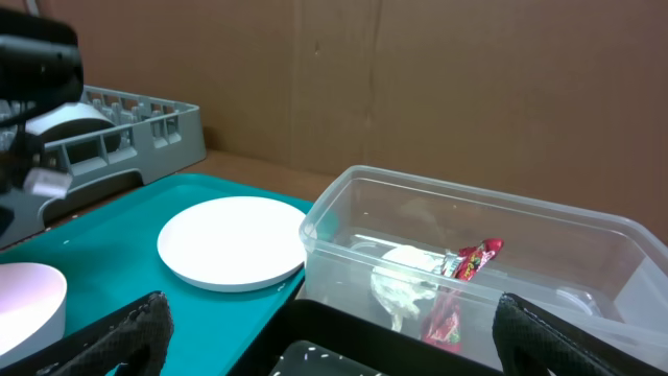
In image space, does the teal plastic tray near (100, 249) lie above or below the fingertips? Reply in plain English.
The teal plastic tray near (100, 249) appears above the fingertips in the photo.
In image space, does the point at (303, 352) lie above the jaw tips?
No.
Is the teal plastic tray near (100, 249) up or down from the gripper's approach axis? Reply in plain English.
In gripper coordinates, pointing straight at the teal plastic tray near (100, 249) requires the gripper to move down.
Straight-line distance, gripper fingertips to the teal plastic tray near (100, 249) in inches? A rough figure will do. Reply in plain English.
The teal plastic tray near (100, 249) is 16 inches away.
